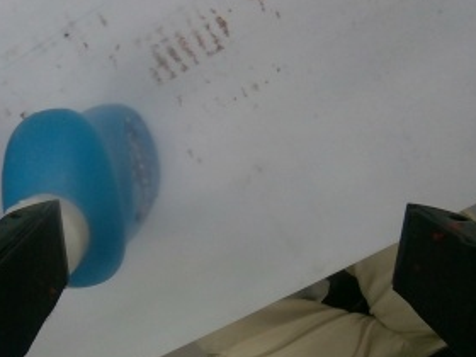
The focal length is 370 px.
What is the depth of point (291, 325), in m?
0.51
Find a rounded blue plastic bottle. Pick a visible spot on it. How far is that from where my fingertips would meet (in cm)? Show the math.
Where the fingertips would meet: pixel (223, 217), depth ≈ 11.4 cm
Rounded blue plastic bottle: pixel (80, 157), depth ≈ 15.6 cm
Forward = object depth − fingertip depth = 15.6 − 11.4 = 4.2 cm
Right of the fingertips ≈ -5.7 cm
Down from the fingertips ≈ -2.3 cm
Distance = √(forward² + right² + down²) = √(4.2² + (-5.7)² + (-2.3)²) = 7.4 cm
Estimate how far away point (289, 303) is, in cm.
53.5
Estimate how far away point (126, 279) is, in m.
0.34
